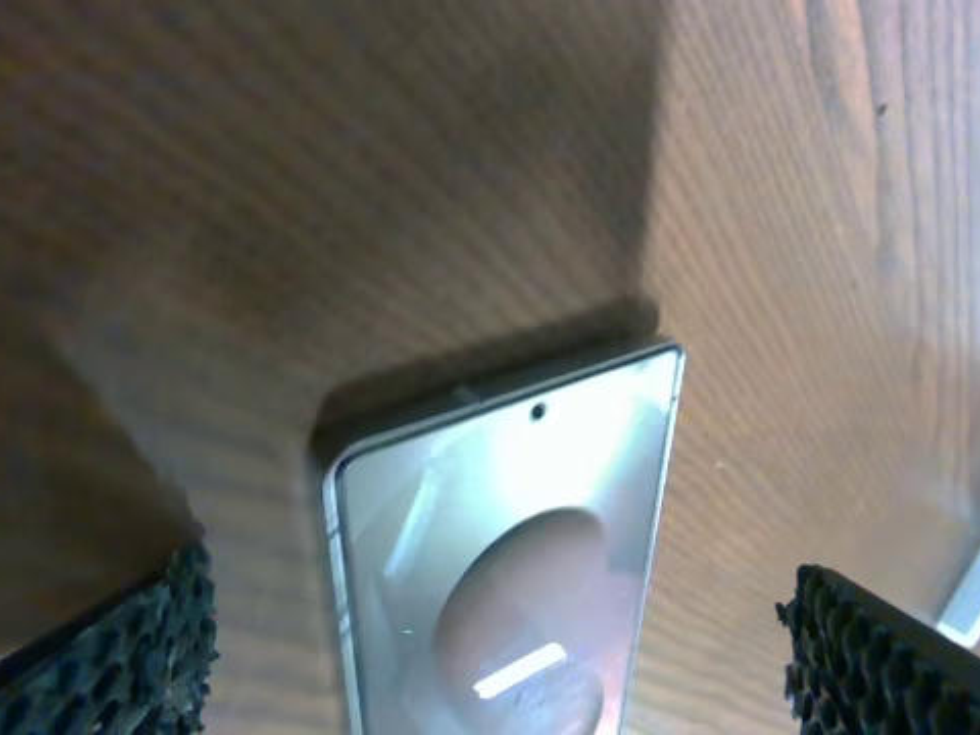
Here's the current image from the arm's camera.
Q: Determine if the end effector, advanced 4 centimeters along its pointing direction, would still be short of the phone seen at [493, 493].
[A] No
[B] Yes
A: [A]
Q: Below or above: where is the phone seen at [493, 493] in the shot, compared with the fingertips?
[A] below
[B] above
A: [B]
